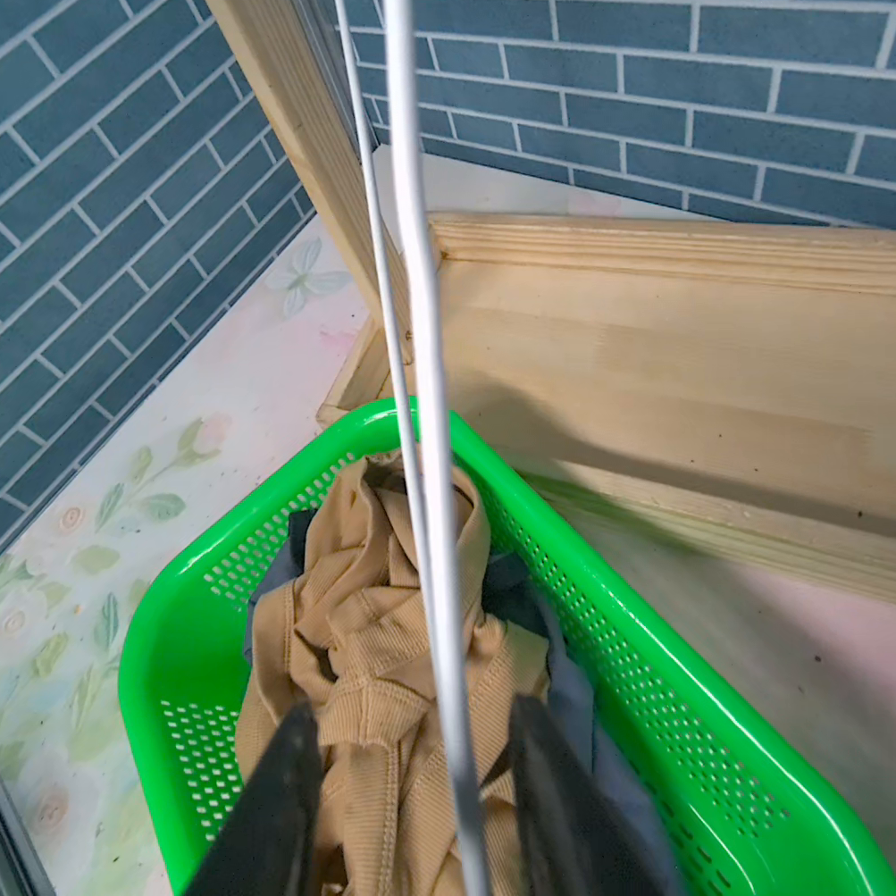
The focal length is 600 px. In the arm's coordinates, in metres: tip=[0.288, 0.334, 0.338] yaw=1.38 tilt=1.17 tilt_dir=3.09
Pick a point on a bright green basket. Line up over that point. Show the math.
Bright green basket: pixel (762, 826)
Where the gripper would land: (577, 860)
Error right in the image ≈ 0.090 m
Error up in the image ≈ 0.008 m
Image right, in the arm's axes = (cos(yaw), sin(yaw)) = (cos(1.38), sin(1.38)) = (0.190, 0.982)
Image up, in the arm's axes = (-sin(yaw), cos(yaw)) = (-0.982, 0.190)
Move = error right × image right + error up × image up = 0.090 × (0.190, 0.982) + 0.008 × (-0.982, 0.190) = (0.009, 0.090) m
Target = tip + move = (0.288, 0.334) + (0.009, 0.090) = (0.297, 0.424) m
Length of the move = √(0.009² + 0.090²) = 0.090 m
Lined up before moving (within 0.02 m)? 0.090 ≥ 0.02, so no
